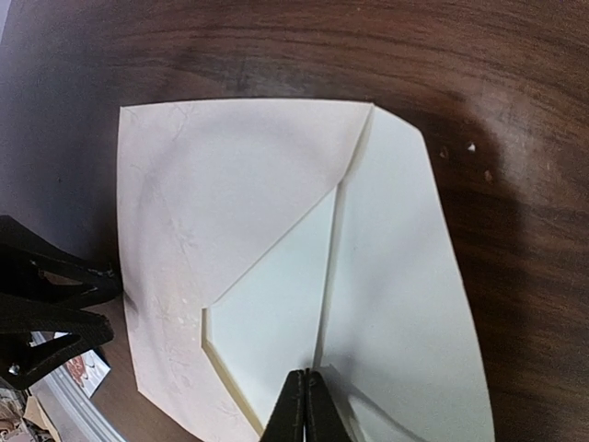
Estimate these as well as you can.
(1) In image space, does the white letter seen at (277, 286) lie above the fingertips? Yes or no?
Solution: yes
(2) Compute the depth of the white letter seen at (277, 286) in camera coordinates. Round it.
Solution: about 4 in
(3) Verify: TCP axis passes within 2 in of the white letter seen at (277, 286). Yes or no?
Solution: yes
